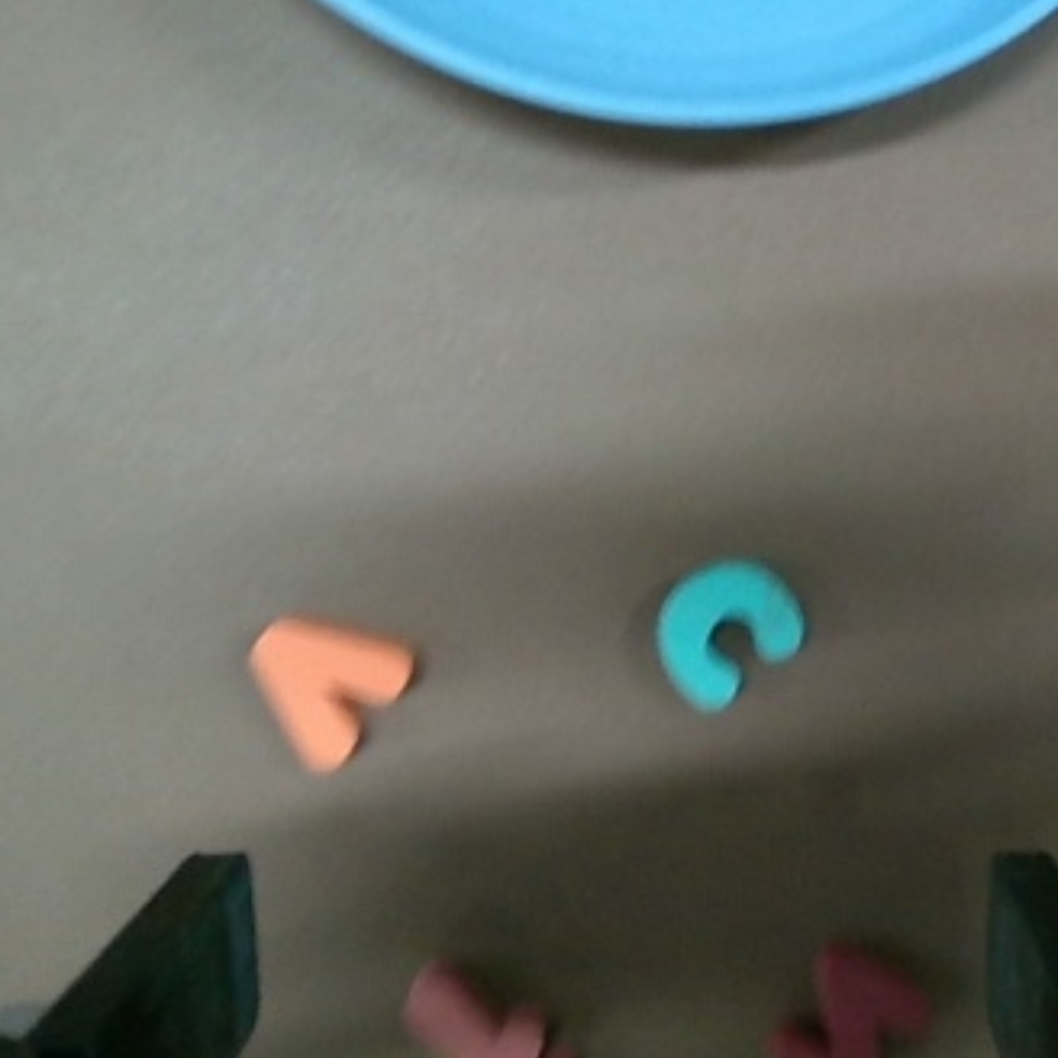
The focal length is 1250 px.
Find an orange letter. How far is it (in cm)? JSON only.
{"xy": [327, 688], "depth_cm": 21.1}
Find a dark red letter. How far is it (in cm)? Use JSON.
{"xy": [853, 1027], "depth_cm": 22.4}
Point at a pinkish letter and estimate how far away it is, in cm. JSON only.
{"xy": [495, 1040], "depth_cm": 21.5}
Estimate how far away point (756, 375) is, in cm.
22.7
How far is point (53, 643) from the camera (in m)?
0.210
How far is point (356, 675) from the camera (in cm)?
21.1
